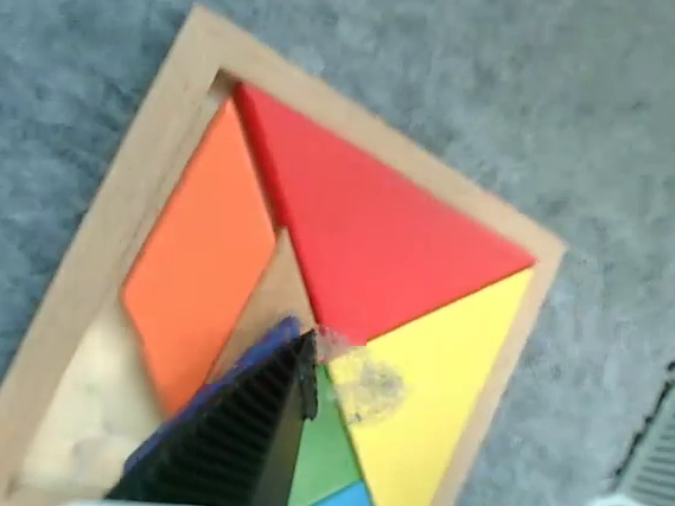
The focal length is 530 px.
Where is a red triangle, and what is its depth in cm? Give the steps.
Position in the image: (371, 235)
Opposite edges: (311, 300), (391, 168)
Size in pixels = sqrt((391 - 311)**2 + (300 - 168)**2) = 154 px
True size ~ 3.9 cm
Distance from the camera = focal length * true size / size in pixels = 530 * 3.9 / 154 = 13.4 cm
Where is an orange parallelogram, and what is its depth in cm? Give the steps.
Position in the image: (199, 260)
Opposite edges: (152, 230), (255, 286)
Size in pixels = sqrt((255 - 152)**2 + (286 - 230)**2) = 117 px
True size ~ 2.5 cm
Distance from the camera = focal length * true size / size in pixels = 530 * 2.5 / 117 = 11.3 cm
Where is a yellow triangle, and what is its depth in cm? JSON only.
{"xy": [443, 388], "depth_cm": 14.7}
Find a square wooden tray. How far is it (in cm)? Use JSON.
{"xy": [100, 260], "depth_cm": 11.0}
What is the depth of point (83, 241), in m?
0.11
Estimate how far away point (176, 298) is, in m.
0.12
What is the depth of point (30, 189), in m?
0.11
